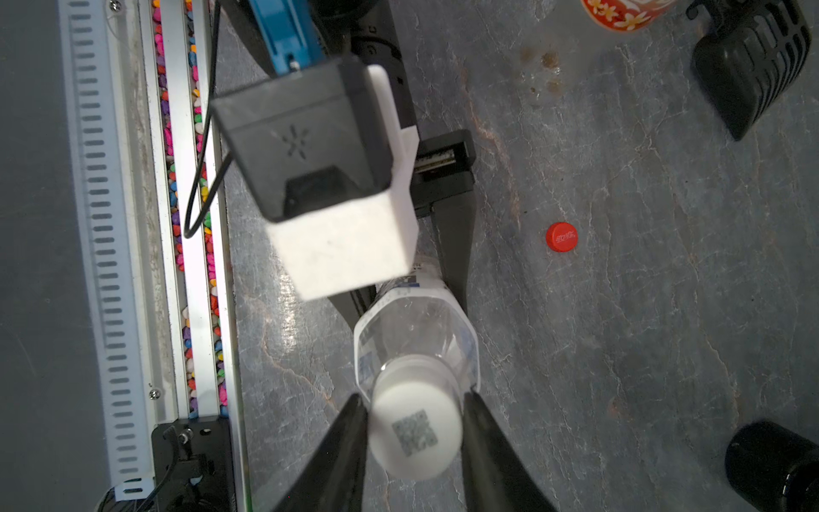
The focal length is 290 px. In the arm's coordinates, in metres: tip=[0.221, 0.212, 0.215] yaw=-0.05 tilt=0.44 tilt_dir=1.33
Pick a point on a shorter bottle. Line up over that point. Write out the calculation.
Shorter bottle: pixel (422, 422)
Where the gripper would land: (413, 412)
Error right in the image: about 0.002 m
Error up in the image: about 0.002 m
Image right, in the arm's axes = (cos(yaw), sin(yaw)) = (cos(-0.05), sin(-0.05)) = (0.999, -0.050)
Image up, in the arm's axes = (-sin(yaw), cos(yaw)) = (0.050, 0.999)
Move = error right * image right + error up * image up = 0.002 * (0.999, -0.050) + 0.002 * (0.050, 0.999) = (0.002, 0.002) m
Goal = tip + move = (0.221, 0.212) + (0.002, 0.002) = (0.223, 0.214) m
Length of the move = sqrt(0.002^2 + 0.002^2) = 0.003 m
Lined up to begin with (within 0.02 m)? 0.003 < 0.02, so yes
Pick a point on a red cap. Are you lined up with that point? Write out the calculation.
Red cap: pixel (561, 235)
Where the gripper would land: (413, 412)
Error right in the image: about 0.169 m
Error up in the image: about 0.058 m
Image right, in the arm's axes = (cos(yaw), sin(yaw)) = (cos(-0.05), sin(-0.05)) = (0.999, -0.050)
Image up, in the arm's axes = (-sin(yaw), cos(yaw)) = (0.050, 0.999)
Move = error right * image right + error up * image up = 0.169 * (0.999, -0.050) + 0.058 * (0.050, 0.999) = (0.172, 0.049) m
Goal = tip + move = (0.221, 0.212) + (0.172, 0.049) = (0.393, 0.261) m
Length of the move = sqrt(0.172^2 + 0.049^2) = 0.179 m
Lined up (within 0.02 m)? 0.179 >= 0.02, so no
